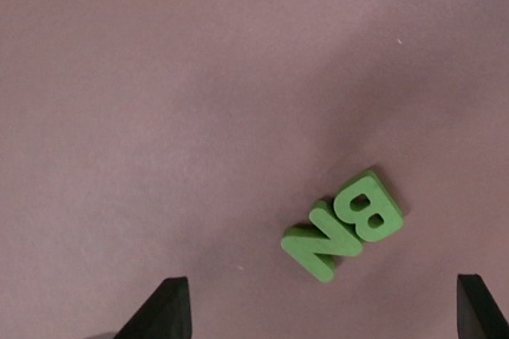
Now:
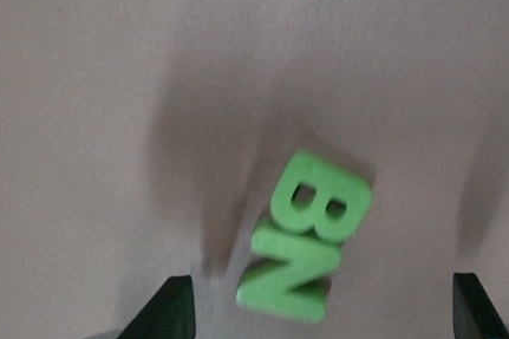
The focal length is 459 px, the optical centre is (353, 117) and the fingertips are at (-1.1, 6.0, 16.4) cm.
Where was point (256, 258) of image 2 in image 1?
[305, 221]
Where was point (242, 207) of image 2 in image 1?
[314, 186]
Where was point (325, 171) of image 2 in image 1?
[381, 195]
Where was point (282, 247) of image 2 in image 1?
[328, 226]
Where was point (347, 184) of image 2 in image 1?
[390, 209]
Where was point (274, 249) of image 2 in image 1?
[322, 225]
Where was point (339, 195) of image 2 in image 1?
[382, 214]
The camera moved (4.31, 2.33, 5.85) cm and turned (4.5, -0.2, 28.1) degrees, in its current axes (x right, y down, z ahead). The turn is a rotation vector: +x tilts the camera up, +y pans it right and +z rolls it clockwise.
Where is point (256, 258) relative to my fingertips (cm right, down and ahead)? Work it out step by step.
Match in image 1: (305, 221)
Lens distortion: small
Without the rotation = (305, 221) rotated by (-4.5, 0.2, -28.1) degrees = (370, 269)
Disparity in x = 370 - 256 = 114 px
Pixels from centre = 370 - 353 = 17 px
Depth = (focal length × move right - pixels from centre × move ahead) / disparity = (459 × 4.31 - 17 × 5.85) / 114 = (1978.29 - 99.45) / 114 = 1878.84 / 114 = 16.5 cm
Right of the camera = (x - centre x) × depth / focal length = (256 - 353) × 16.5 / 459 = -3.5 cm
Down from the camera = (y - centre y) × depth / focal length = (258 - 117) × 16.5 / 459 = 5.1 cm
From the fingertips = (right, down, depth) - fingertips = (-3.5, 5.1, 16.5) - (-1.1, 6.0, 16.4) = (-2.4, -0.9, 0.1) cm
Is that point where the fingertips would close? maybe
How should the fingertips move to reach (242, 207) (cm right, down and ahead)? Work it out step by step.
Match in image 1: (314, 186)
Lens distortion: small
Without the rotation = (314, 186) rotated by (-4.5, 0.2, -28.1) degrees = (361, 232)
Disparity in x = 361 - 242 = 119 px
Pixels from centre = 361 - 353 = 8 px
Depth = (focal length × move right - pixels from centre × move ahead) / disparity = (459 × 4.31 - 8 × 5.85) / 119 = (1978.29 - 46.8) / 119 = 1931.49 / 119 = 16.2 cm
Right of the camera = (x - centre x) × depth / focal length = (242 - 353) × 16.2 / 459 = -3.9 cm
Down from the camera = (y - centre y) × depth / focal length = (207 - 117) × 16.2 / 459 = 3.2 cm
From the fingertips = (right, down, depth) - fingertips = (-3.9, 3.2, 16.2) - (-1.1, 6.0, 16.4) = (-2.8, -2.8, -0.2) cm
Is that point where the fingertips would close? no
